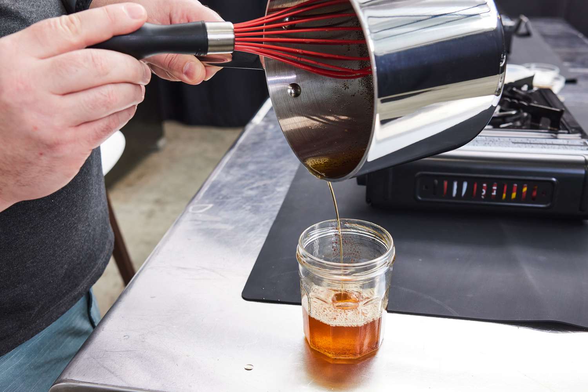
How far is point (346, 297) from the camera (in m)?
0.594
